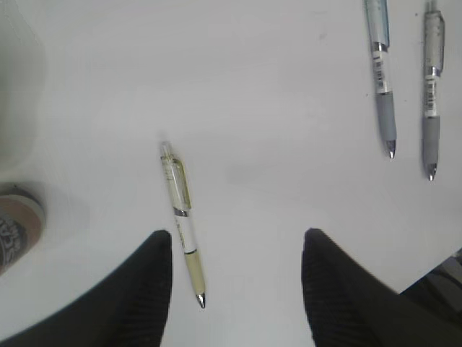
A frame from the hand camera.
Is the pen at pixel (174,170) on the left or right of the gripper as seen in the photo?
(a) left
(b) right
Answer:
(a) left
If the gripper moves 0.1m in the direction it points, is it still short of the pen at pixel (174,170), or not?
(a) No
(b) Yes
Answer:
(b) Yes
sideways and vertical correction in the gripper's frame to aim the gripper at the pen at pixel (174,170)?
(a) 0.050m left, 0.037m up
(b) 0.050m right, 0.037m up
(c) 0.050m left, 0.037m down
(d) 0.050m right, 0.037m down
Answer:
(c) 0.050m left, 0.037m down
